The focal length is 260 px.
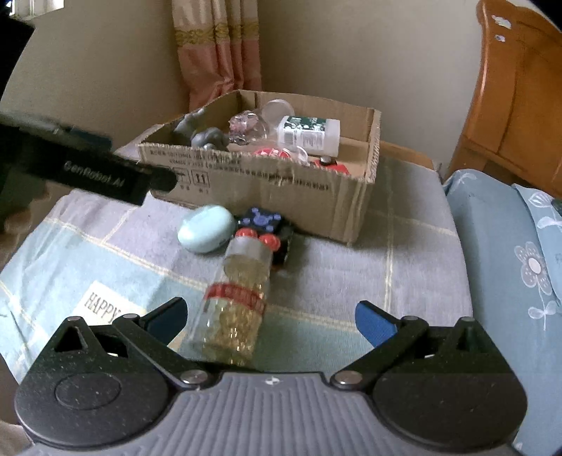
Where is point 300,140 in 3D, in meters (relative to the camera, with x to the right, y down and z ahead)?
(0.038, -0.131, 0.324)

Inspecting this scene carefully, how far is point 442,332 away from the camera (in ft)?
0.251

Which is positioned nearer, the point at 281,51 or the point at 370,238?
the point at 370,238

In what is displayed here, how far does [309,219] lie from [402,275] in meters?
0.106

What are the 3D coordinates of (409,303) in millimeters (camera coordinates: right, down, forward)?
(124, 56, 209)

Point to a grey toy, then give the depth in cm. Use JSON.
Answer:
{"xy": [207, 137], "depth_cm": 28.7}

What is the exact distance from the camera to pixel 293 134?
0.322 metres

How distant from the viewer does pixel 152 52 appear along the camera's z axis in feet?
1.763

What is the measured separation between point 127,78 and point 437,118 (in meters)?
0.982

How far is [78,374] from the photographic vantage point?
4.6cm

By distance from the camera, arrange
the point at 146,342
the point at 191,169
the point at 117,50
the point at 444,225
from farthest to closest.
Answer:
the point at 117,50 > the point at 444,225 > the point at 191,169 > the point at 146,342

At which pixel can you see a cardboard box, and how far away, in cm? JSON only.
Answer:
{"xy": [263, 186], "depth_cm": 23.5}

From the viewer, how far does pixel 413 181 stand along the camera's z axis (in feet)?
1.135

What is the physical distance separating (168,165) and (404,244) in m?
0.267

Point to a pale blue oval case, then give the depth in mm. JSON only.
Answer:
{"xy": [206, 228], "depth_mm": 240}

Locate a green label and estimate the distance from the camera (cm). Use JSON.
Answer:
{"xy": [309, 135], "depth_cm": 31.7}

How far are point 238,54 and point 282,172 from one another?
62.9 cm

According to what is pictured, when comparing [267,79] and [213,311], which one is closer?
[213,311]

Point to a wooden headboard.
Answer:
(520,105)

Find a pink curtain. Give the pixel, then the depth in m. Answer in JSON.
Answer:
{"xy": [218, 53], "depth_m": 0.575}

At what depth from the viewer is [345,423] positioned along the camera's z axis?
0.134 ft

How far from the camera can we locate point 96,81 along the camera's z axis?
1.438 feet

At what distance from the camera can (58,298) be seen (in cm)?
20.0
